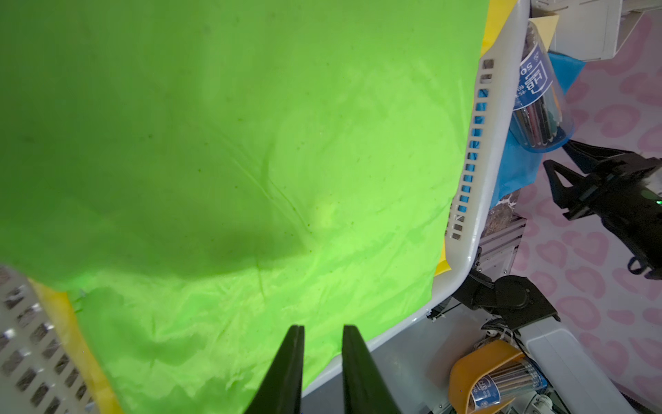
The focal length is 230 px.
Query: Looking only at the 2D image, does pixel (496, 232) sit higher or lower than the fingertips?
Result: Higher
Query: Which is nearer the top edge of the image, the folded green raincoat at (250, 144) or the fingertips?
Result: The folded green raincoat at (250, 144)
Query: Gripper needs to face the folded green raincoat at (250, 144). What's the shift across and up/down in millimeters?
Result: 28 millimeters to the left and 68 millimeters up
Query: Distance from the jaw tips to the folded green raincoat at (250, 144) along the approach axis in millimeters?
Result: Around 24 millimeters
